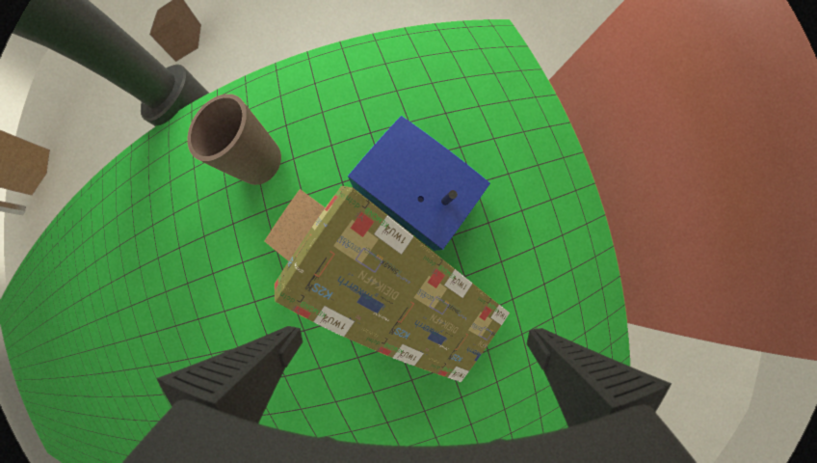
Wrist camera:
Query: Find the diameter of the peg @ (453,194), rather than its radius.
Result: About 7mm
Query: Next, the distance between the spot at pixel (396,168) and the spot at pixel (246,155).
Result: About 124mm
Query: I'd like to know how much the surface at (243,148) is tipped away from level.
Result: About 89°
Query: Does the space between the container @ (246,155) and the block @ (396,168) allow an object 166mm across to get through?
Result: Nope
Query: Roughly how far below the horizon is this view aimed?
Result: About 83°
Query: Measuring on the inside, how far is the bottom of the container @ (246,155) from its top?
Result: About 84mm
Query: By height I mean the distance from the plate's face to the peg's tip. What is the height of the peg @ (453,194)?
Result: About 27mm
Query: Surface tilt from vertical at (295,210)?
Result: About 90°
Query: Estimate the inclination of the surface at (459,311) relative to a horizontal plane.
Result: About 27°
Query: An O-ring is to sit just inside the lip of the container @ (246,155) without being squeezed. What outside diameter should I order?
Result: About 50mm
